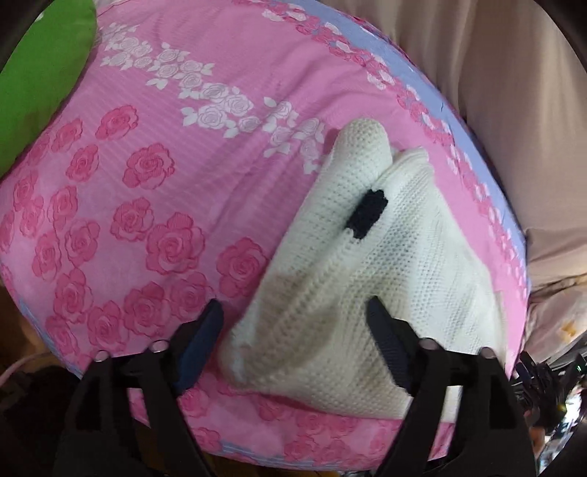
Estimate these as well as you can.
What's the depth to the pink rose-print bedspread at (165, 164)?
12.7 centimetres.

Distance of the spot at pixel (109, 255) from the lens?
10.2 centimetres.

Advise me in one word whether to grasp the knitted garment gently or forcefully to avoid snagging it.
Gently

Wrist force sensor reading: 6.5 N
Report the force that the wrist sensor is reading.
6.5 N

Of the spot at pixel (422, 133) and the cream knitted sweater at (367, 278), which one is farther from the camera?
The spot at pixel (422, 133).

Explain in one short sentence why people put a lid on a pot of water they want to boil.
A lid traps heat and steam, so the water boils sooner.

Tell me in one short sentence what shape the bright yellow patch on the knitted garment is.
The patch on the knitted garment is black, not yellow, and it is roughly a short, narrow strip.

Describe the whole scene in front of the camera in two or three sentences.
A bundled cream knitted garment with a small black patch lies on pink fabric printed with roses and pale flowers. Part of a green object shows at the upper left, and pale rumpled cloth is at the right. Dark gripper fingers reach in from the bottom of the view.

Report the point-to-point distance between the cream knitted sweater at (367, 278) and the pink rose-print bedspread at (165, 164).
14.9 centimetres.

